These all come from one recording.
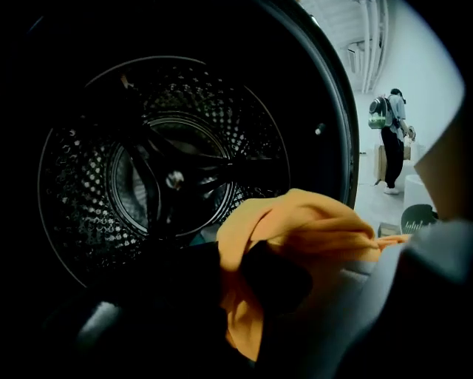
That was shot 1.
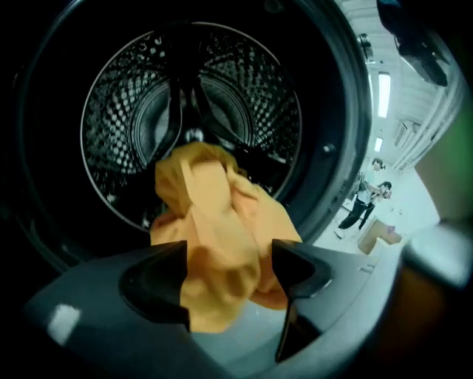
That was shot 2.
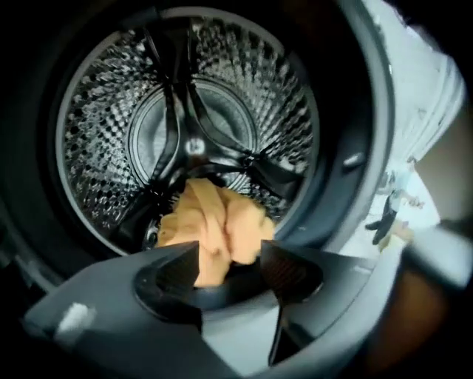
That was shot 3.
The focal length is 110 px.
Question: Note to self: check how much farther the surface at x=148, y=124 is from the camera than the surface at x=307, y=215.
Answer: approximately 16.7 cm

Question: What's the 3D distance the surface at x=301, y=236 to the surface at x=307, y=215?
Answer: approximately 3.5 cm

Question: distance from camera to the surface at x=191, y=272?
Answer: approximately 7.3 cm

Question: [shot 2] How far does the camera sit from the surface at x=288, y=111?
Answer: approximately 25.6 cm

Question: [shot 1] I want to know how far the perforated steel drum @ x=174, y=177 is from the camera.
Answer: approximately 42.8 cm

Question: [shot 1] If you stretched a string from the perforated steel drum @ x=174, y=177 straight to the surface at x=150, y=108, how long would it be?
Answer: approximately 27.4 cm

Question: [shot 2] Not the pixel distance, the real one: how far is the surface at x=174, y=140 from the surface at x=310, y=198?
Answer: approximately 47.7 cm

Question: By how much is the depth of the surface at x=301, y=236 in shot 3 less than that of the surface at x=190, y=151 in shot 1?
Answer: 26.3 cm

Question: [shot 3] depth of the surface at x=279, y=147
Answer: approximately 32.6 cm

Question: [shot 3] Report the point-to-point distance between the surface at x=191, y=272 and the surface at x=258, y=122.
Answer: approximately 46.4 cm

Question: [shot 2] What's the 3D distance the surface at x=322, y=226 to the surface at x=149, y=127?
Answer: approximately 62.8 cm

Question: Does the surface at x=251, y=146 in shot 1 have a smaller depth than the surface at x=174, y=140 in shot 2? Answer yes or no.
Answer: yes

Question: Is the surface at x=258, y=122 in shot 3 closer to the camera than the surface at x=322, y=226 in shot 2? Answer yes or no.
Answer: no

